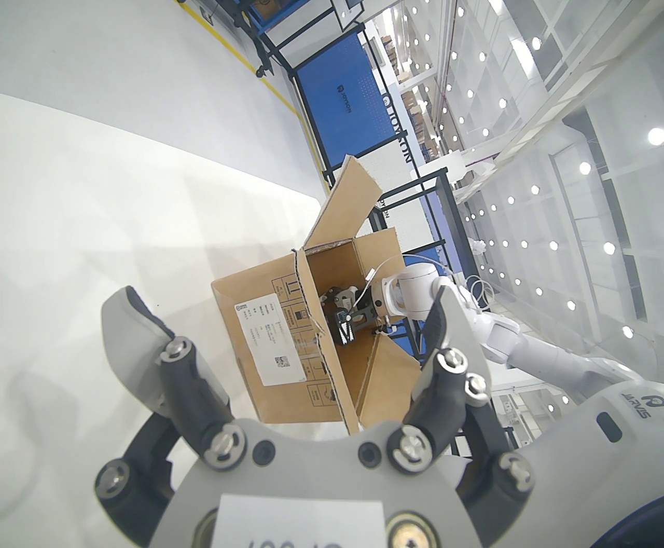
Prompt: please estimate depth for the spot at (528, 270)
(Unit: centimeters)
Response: ~519.6 cm.

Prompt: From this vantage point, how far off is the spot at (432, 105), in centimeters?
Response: ~504.4 cm.

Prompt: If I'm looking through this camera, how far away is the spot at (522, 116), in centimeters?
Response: ~393.0 cm.

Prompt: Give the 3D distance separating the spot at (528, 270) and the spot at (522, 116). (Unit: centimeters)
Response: ~306.6 cm.

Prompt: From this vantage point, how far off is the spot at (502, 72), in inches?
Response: ~149.0 in.

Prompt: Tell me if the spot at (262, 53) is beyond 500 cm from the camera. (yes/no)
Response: No.

